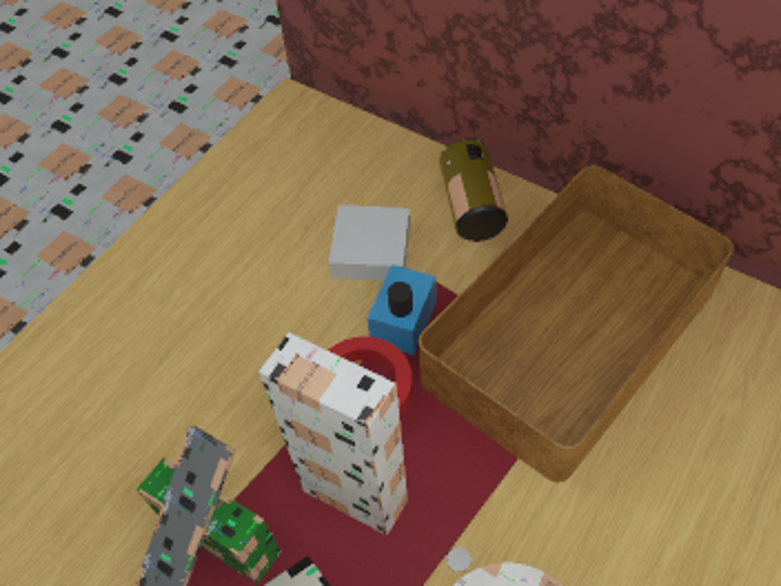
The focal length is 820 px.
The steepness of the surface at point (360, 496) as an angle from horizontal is 90 deg.
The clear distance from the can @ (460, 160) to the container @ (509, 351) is 4.6 cm.
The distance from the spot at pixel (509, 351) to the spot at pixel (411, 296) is 13.8 cm.
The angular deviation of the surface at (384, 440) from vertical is 0 deg.
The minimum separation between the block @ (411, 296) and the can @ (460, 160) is 9.1 cm.
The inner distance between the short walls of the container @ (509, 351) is 33.2 cm.
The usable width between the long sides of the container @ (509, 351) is 19.7 cm.
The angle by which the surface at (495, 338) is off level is 0 deg.
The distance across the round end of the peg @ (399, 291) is 2.7 cm.
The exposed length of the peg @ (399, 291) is 3.1 cm.
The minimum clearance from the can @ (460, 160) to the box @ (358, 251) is 5.1 cm.
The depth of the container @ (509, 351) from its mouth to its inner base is 8.2 cm.
